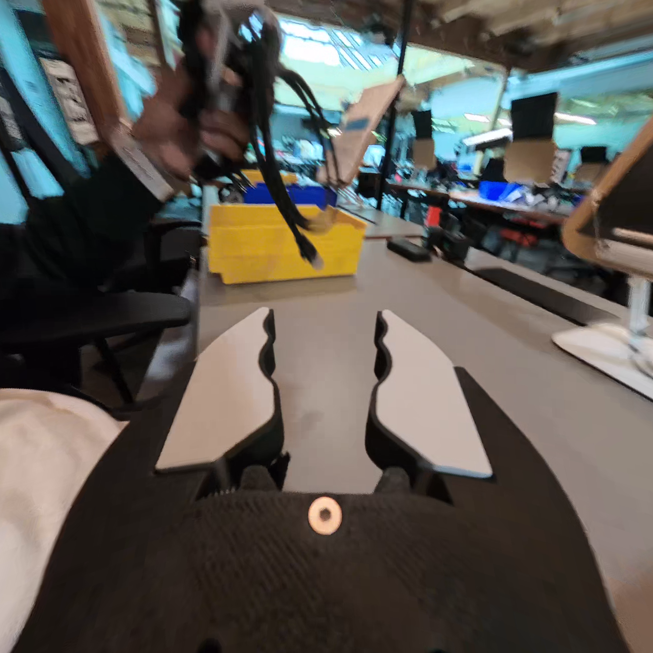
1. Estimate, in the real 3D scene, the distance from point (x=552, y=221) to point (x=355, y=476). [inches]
77 inches
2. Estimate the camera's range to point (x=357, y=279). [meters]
It's about 0.56 meters away.
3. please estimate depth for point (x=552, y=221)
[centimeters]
It's roughly 154 centimeters from the lens.
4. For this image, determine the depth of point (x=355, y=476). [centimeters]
I'd say 22 centimeters.
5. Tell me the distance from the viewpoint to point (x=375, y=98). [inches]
About 46 inches from the camera.
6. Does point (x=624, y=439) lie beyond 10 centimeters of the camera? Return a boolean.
true
